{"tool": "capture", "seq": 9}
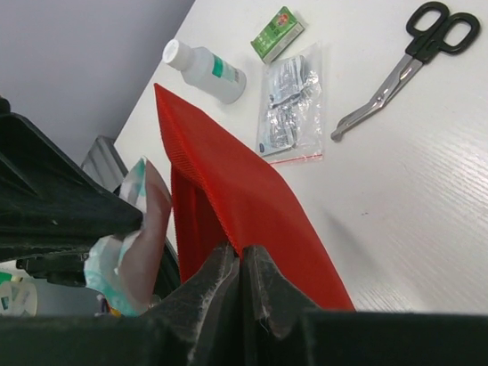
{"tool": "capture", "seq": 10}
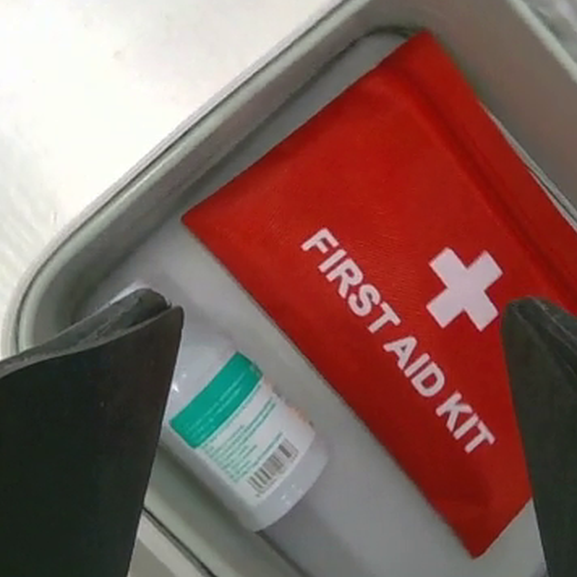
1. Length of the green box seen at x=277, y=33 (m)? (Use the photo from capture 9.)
0.058 metres.
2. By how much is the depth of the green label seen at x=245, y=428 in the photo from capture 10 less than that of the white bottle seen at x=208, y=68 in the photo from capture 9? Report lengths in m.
0.180 metres.
